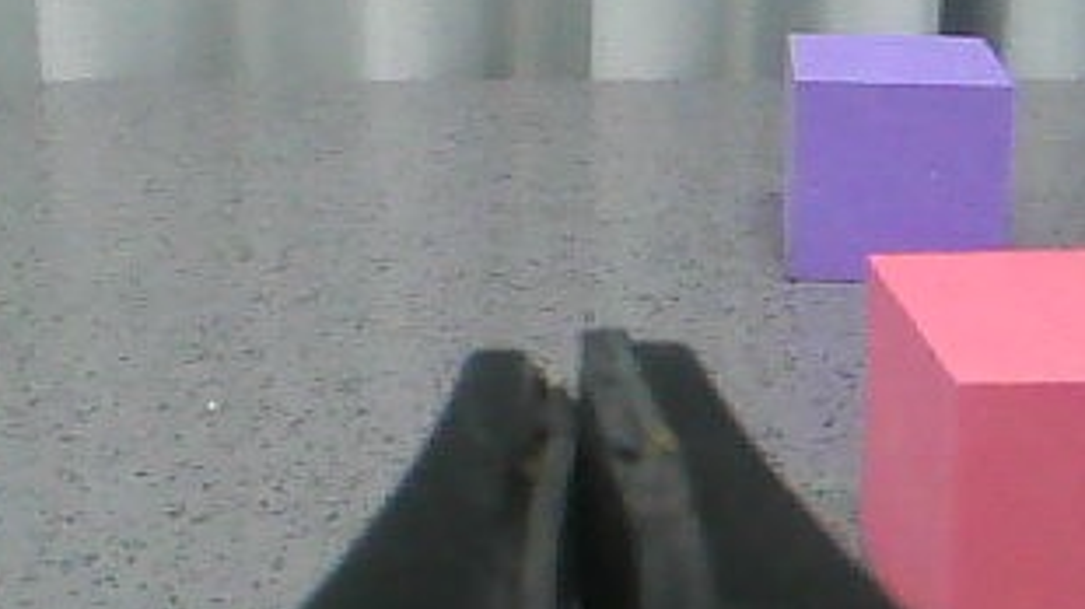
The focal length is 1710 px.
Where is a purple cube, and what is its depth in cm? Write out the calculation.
Pixel: (897, 152)
Edge pixels: (789, 159), (1013, 159)
Apparent span = 1013 - 789 = 224 px
Real span ≈ 6.2 cm
Depth = focal length × real span / apparent span = 1710 × 6.2 / 224 = 47.3 cm
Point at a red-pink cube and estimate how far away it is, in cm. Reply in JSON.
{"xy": [1083, 467], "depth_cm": 28.8}
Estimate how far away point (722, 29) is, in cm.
73.1
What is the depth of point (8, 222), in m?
0.544
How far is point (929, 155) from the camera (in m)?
0.480
